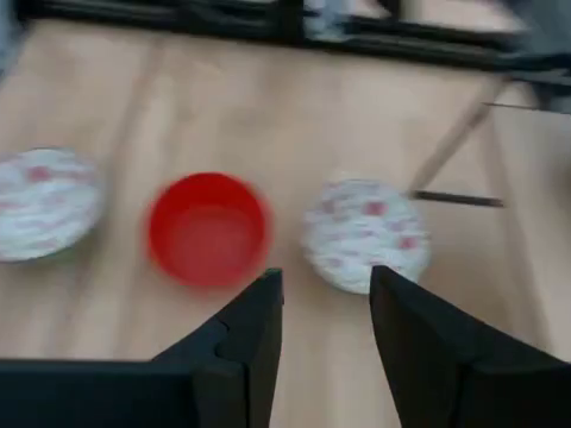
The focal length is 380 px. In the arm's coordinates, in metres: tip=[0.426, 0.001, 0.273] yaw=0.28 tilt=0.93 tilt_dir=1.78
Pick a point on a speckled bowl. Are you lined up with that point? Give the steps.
Speckled bowl: at (365, 232)
Spot straight below the gripper: (273, 399)
Gap right in the image ≈ 0.096 m
Gap up in the image ≈ 0.163 m
Image right, in the arm's axes = (cos(yaw), sin(yaw)) = (cos(0.28), sin(0.28)) = (0.961, 0.276)
Image up, in the arm's axes = (-sin(yaw), cos(yaw)) = (-0.276, 0.961)
Move = gap right * image right + gap up * image up = 0.096 * (0.961, 0.276) + 0.163 * (-0.276, 0.961) = (0.047, 0.183) m
Target = tip + move = (0.426, 0.001) + (0.047, 0.183) = (0.473, 0.184) m
Distance to move = sqrt(0.047^2 + 0.183^2) = 0.189 m
Lined up (within 0.02 m)? 0.189 >= 0.02, so no
